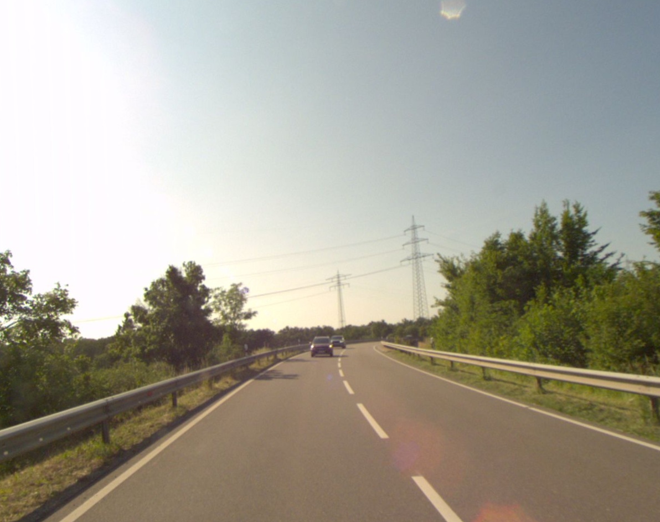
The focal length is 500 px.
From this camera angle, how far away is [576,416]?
9133mm

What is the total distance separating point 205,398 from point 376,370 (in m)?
10.9

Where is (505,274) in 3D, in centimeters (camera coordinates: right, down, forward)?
(735, 70, 2226)

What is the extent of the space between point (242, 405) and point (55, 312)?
521 centimetres

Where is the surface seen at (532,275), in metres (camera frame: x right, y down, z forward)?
(8.59, 0.77, 22.45)

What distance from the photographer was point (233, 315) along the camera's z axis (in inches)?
1413

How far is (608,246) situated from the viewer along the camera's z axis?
2239 centimetres

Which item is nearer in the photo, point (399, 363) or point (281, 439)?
point (281, 439)

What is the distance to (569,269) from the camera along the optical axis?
69.4 feet

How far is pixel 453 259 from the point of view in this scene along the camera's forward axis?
34856 mm

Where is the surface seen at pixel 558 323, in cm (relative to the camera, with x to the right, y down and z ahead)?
(696, 202, 1597)

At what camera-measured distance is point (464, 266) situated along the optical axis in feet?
91.6

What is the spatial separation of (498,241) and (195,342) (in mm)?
14712

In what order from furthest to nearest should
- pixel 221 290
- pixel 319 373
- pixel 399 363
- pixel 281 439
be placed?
pixel 221 290 → pixel 399 363 → pixel 319 373 → pixel 281 439

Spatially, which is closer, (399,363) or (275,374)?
(275,374)

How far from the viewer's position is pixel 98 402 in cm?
1233

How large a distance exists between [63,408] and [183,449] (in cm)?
488

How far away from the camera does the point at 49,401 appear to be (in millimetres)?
10110

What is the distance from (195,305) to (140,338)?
4140 millimetres

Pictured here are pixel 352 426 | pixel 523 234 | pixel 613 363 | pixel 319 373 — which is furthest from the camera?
pixel 523 234

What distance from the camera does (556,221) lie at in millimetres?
22138

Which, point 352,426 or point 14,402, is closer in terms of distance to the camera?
point 352,426

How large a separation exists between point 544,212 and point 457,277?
1043 centimetres
